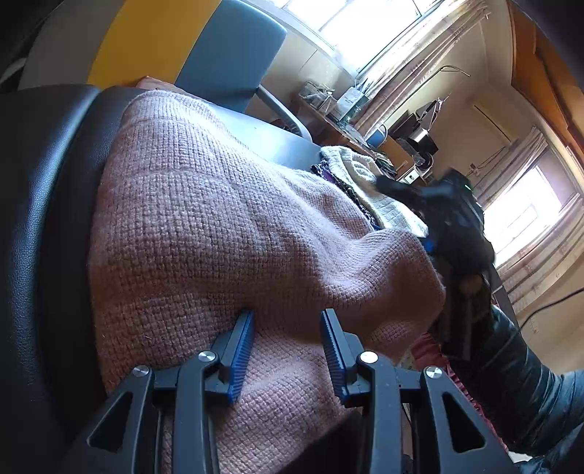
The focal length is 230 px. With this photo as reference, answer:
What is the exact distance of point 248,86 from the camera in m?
0.804

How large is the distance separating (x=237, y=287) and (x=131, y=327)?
51 mm

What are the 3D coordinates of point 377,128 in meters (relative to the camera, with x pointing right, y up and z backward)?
(0.730, 1.020, -1.539)

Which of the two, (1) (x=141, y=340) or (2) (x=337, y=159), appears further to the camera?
(2) (x=337, y=159)

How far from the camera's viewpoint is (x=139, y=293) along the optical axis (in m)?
0.070

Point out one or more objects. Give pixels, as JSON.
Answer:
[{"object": "black table", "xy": [44, 219]}, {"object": "pink knitted sweater", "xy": [219, 219]}, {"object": "dark sleeve", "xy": [529, 383]}]

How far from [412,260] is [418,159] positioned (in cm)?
250.3

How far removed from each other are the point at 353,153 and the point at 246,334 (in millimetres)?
667

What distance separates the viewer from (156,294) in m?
0.074

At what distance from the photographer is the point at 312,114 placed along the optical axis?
117.9 cm

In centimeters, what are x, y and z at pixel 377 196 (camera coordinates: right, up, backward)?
(24.8, 15.6, -58.0)

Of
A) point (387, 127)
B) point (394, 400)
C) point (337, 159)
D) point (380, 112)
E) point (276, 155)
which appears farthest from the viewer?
point (387, 127)

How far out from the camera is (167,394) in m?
0.058

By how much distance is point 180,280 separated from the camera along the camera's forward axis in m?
0.080

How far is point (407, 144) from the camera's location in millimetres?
1979

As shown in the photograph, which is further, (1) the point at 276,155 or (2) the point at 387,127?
(2) the point at 387,127

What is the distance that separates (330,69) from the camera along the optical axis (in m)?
1.159

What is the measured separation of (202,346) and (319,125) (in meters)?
1.435
